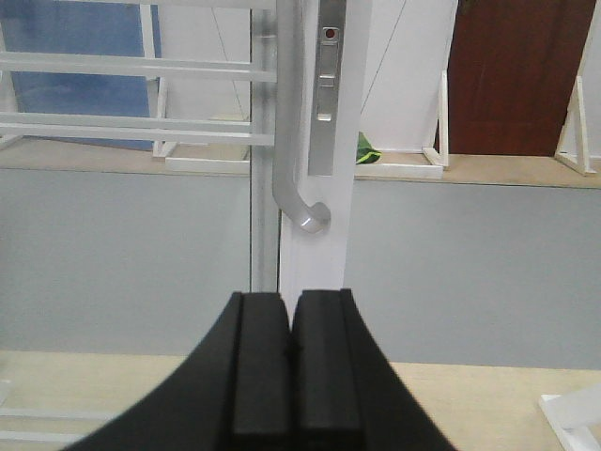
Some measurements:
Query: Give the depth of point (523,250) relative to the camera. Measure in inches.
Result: approximately 81.6 in
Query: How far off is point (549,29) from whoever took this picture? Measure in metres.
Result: approximately 2.968 m
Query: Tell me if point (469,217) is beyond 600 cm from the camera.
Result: no
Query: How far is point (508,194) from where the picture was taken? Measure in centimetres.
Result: approximately 265.2 cm
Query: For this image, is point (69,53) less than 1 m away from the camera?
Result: yes
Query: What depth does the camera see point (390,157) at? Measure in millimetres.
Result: approximately 3073 mm
